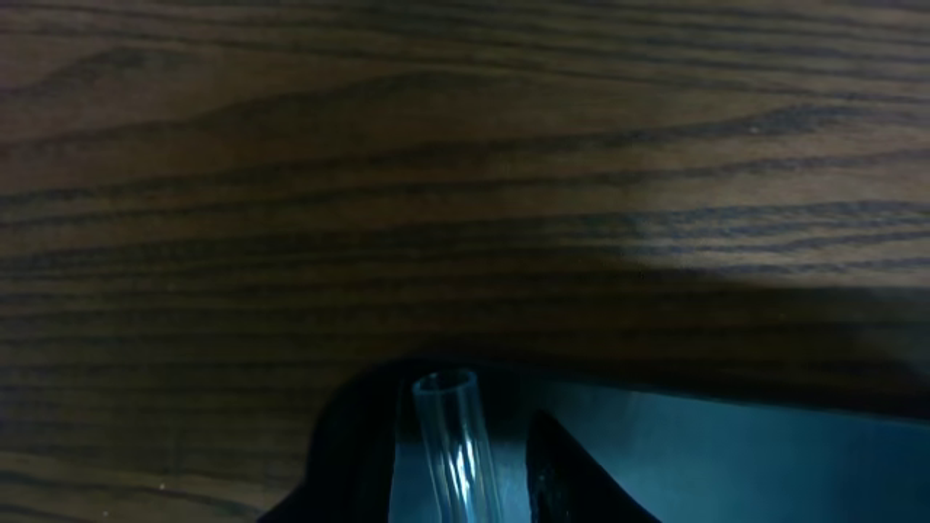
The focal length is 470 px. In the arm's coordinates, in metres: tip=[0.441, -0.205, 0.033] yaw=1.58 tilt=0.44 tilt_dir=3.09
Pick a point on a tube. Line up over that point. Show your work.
Tube: pixel (446, 398)
Where the gripper would land: (459, 394)
Gap right in the picture ≈ -0.003 m
Gap up in the picture ≈ -0.001 m
Picture right, in the arm's axes = (cos(yaw), sin(yaw)) = (cos(1.58), sin(1.58)) = (-0.009, 1.000)
Picture up, in the arm's axes = (-sin(yaw), cos(yaw)) = (-1.000, -0.009)
Move = gap right × picture right + gap up × picture up = -0.003 × (-0.009, 1.000) + (-0.001) × (-1.000, -0.009) = (0.001, -0.003) m
Target = tip + move = (0.441, -0.205) + (0.001, -0.003) = (0.442, -0.208) m
Length of the move = √(0.001² + (-0.003)²) = 0.003 m
Lined up to begin with (within 0.02 m)? 0.003 < 0.02, so yes
